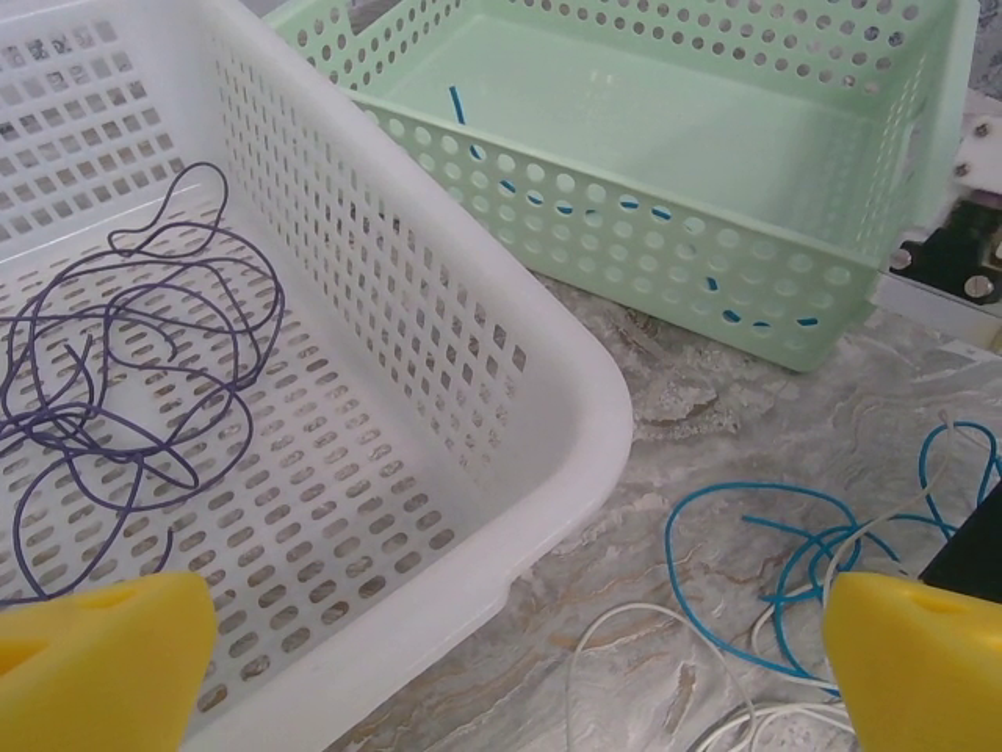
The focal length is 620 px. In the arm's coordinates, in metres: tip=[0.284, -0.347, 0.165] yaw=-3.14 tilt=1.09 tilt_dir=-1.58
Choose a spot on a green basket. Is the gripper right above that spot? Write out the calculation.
Green basket: at (752, 267)
Spot straight below the gripper: (507, 734)
Offset right in the image ≈ 0.099 m
Offset up in the image ≈ 0.163 m
Image right, in the arm's axes = (cos(yaw), sin(yaw)) = (cos(-3.14), sin(-3.14)) = (-1.000, -0.002)
Image up, in the arm's axes = (-sin(yaw), cos(yaw)) = (0.002, -1.000)
Move = offset right · image right + offset up · image up = 0.099 · (-1.000, -0.002) + 0.163 · (0.002, -1.000) = (-0.099, -0.163) m
Goal = tip + move = (0.284, -0.347) + (-0.099, -0.163) = (0.185, -0.510) m
Distance to move = √((-0.099)² + (-0.163)²) = 0.191 m
Lined up (within 0.02 m)? 0.191 ≥ 0.02, so no
